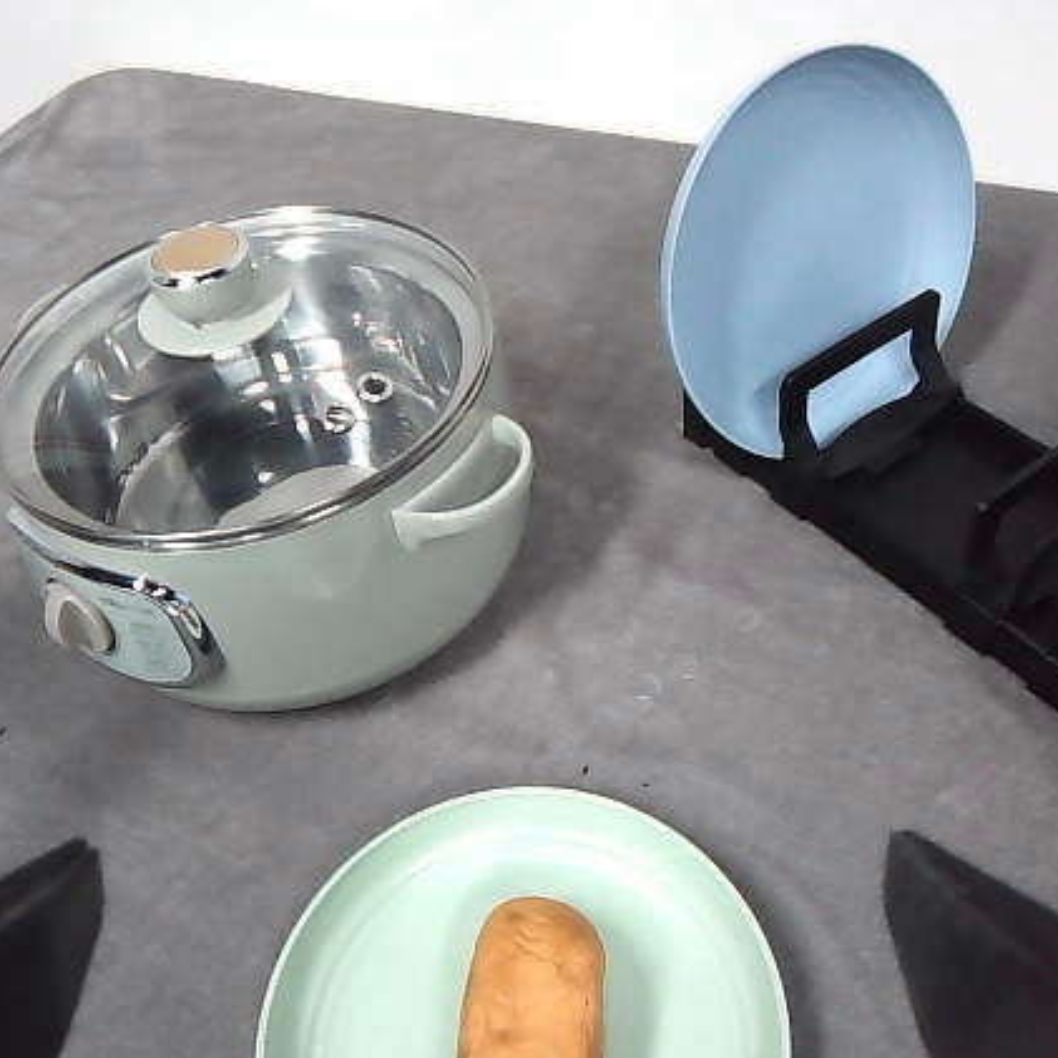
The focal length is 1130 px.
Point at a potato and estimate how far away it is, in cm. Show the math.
Pixel: (536, 978)
Opposite edges: (461, 1023), (602, 1027)
Span in pixels = √((602 − 461)² + (1027 − 1023)²) = 141 px
Physical span ≈ 5.0 cm
Depth = focal length × physical span ÷ span in pixels = 1130 × 5.0 ÷ 141 = 40.1 cm
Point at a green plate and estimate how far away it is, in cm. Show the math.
Pixel: (363, 993)
Opposite edges: (267, 996), (782, 996)
Span in pixels = 782 − 267 = 515 px
Physical span ≈ 19.8 cm
Depth = focal length × physical span ÷ span in pixels = 1130 × 19.8 ÷ 515 = 43.4 cm
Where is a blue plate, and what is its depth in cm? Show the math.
Pixel: (828, 199)
Opposite edges: (671, 342), (961, 129)
Span in pixels = √((961 − 671)² + (342 − 129)²) = 360 px
Physical span ≈ 18.9 cm
Depth = focal length × physical span ÷ span in pixels = 1130 × 18.9 ÷ 360 = 59.3 cm
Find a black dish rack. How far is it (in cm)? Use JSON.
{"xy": [1011, 584], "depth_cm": 52.5}
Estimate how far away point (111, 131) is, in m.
0.999
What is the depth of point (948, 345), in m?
0.673
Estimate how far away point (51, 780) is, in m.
0.559
